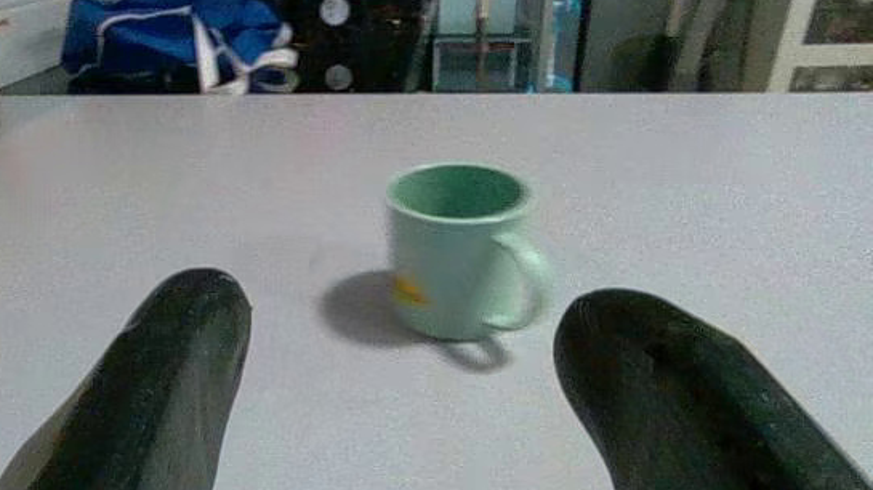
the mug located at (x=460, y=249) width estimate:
7.9cm
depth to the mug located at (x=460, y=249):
33.2cm
